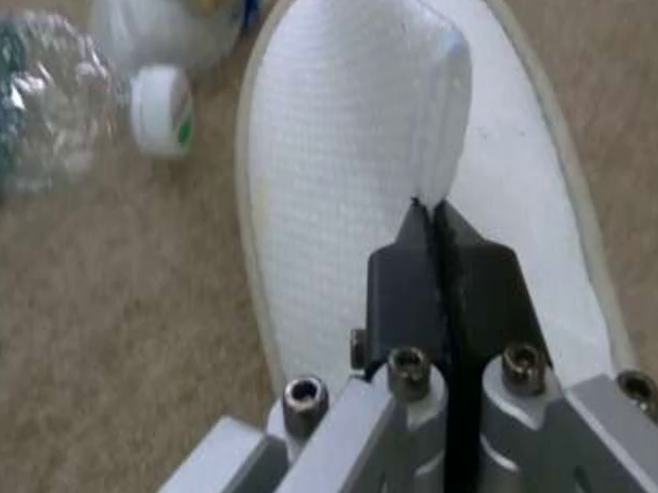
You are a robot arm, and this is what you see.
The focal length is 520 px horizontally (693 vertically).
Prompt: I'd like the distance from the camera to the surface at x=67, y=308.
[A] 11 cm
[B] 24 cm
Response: [B]

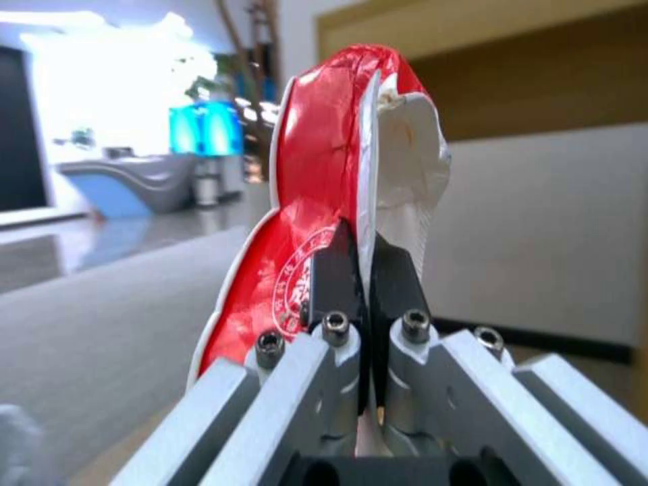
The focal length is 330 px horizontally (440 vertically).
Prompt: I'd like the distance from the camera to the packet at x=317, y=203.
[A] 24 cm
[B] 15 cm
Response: [B]

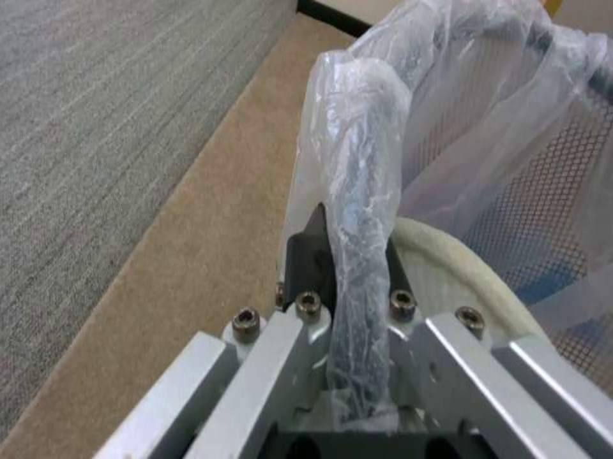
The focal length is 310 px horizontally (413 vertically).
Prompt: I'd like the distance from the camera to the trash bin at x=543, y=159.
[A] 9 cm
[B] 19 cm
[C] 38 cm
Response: [B]

